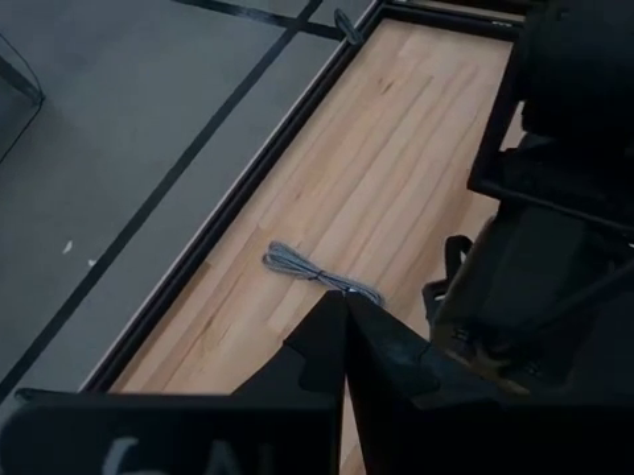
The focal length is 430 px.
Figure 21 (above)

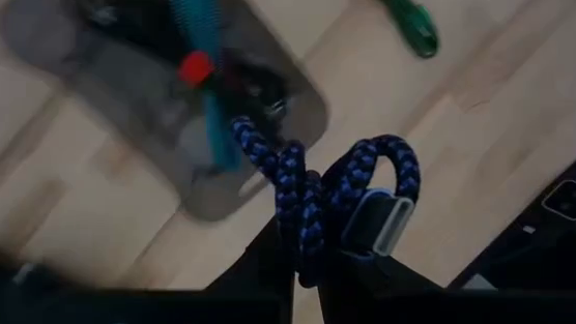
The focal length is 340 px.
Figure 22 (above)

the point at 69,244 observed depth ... 1.1 ft
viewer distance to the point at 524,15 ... 1.1 ft
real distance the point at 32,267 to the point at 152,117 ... 0.6 ft
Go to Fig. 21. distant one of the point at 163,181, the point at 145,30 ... The point at 145,30
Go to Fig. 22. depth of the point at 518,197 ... 1.4 ft
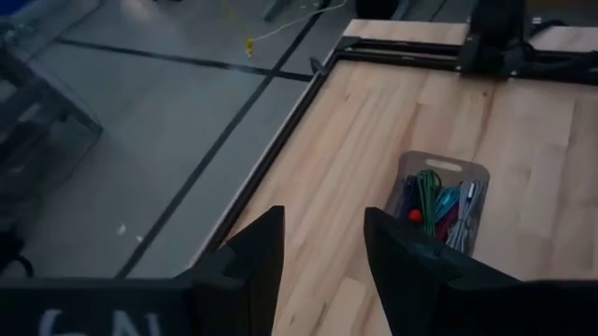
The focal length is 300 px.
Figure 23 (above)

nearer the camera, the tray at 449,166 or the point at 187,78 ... The tray at 449,166
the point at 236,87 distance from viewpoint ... 7.6 ft
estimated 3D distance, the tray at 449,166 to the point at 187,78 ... 8.2 ft
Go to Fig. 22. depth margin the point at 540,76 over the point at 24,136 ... 0.3 ft
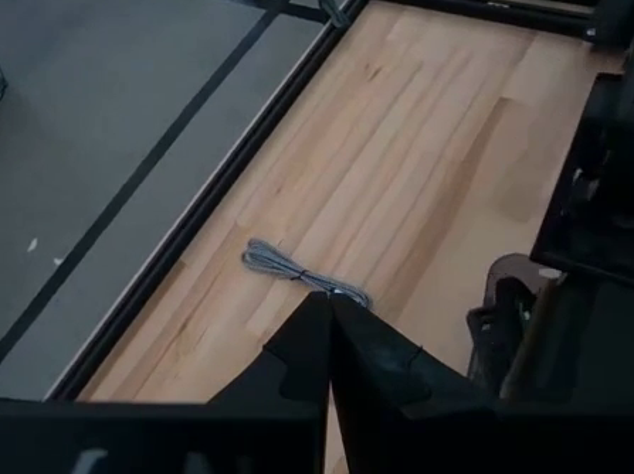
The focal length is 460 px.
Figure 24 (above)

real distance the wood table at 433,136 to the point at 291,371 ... 1.8 ft
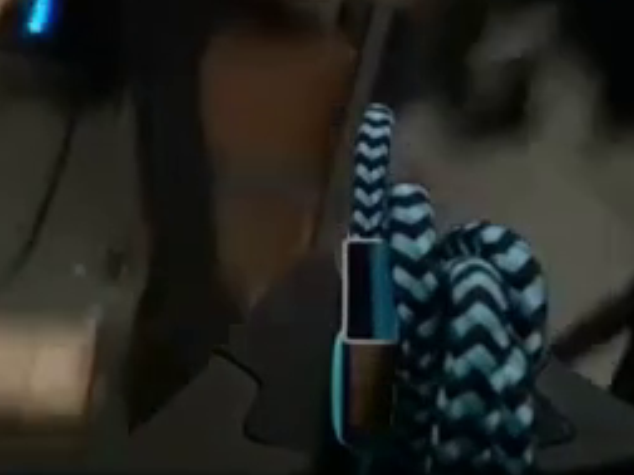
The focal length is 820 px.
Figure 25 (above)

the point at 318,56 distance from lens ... 7.5 ft
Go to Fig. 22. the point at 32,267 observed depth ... 1.1 ft
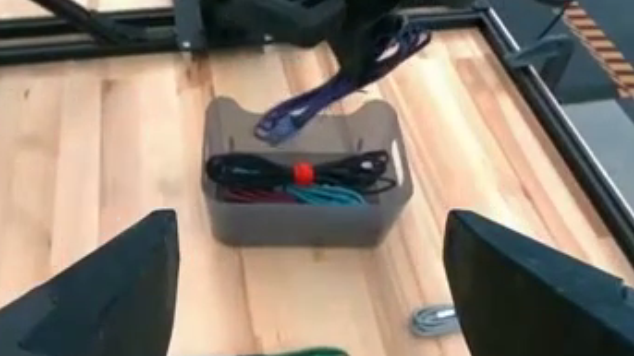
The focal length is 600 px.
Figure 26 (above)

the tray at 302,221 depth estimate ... 1.9 ft
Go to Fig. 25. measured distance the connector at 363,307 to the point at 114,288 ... 7.6 ft
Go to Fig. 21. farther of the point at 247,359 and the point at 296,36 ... The point at 296,36
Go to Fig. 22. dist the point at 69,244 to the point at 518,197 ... 1.7 ft
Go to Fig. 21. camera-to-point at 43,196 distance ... 6.6 ft
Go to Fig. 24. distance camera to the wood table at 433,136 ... 1.9 ft
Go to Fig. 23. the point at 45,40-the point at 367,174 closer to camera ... The point at 367,174
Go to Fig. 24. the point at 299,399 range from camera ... 0.2 ft
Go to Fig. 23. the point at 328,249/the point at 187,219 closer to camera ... The point at 328,249
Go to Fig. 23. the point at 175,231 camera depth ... 5.6 ft
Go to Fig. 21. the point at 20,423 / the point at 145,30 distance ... 9.2 ft
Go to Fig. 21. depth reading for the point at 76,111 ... 7.3 ft
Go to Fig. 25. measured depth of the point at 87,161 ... 9.7 ft
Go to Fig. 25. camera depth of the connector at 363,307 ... 0.3 ft
